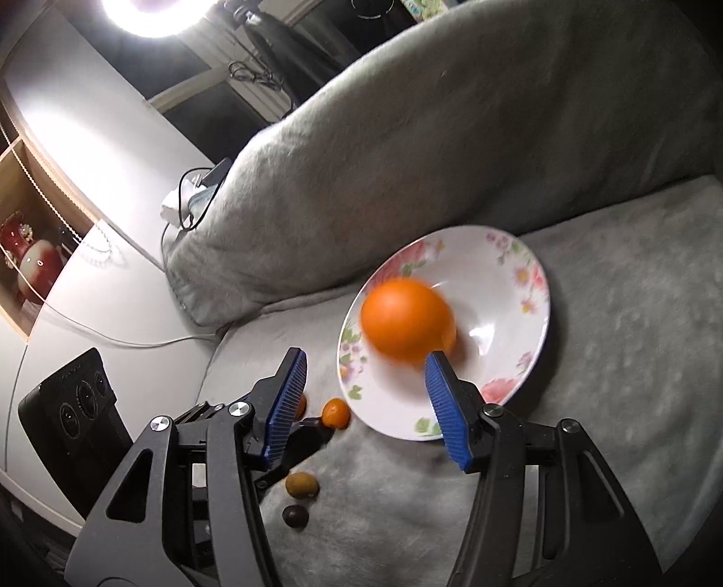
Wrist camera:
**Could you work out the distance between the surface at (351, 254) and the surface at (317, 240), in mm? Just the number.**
38

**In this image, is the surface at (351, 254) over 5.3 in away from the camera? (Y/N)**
Y

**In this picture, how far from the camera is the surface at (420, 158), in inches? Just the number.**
7.5

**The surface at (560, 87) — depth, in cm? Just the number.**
11.6

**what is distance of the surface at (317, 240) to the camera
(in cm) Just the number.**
27.5

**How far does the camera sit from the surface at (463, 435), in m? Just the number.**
0.064

